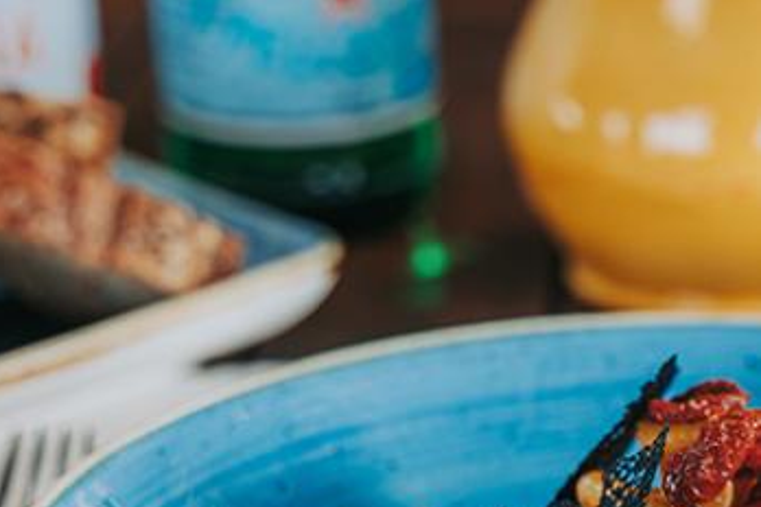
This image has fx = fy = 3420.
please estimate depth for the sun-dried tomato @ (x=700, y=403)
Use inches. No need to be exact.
~25 inches
